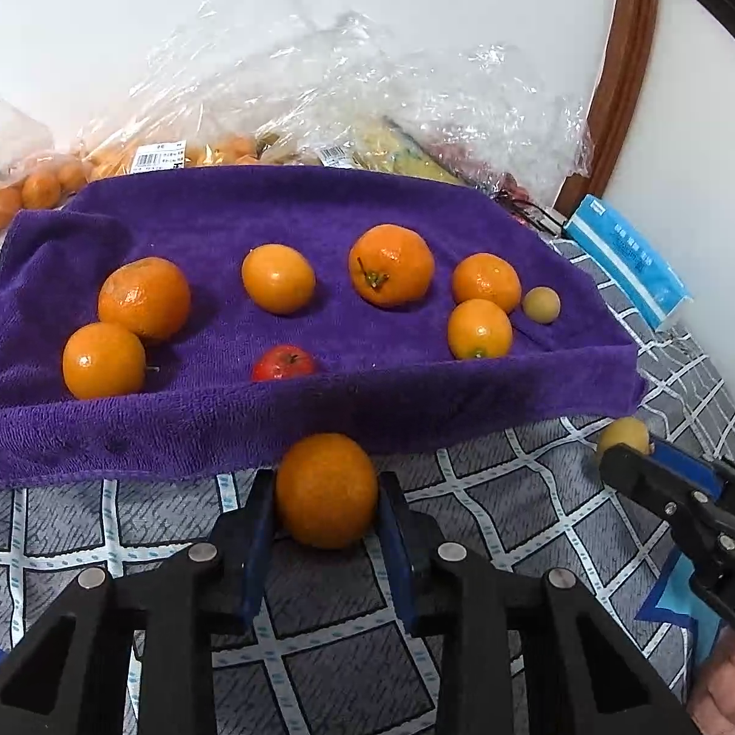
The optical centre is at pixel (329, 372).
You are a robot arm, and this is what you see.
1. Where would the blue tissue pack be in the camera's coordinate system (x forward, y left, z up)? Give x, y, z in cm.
(28.6, -29.5, 15.4)
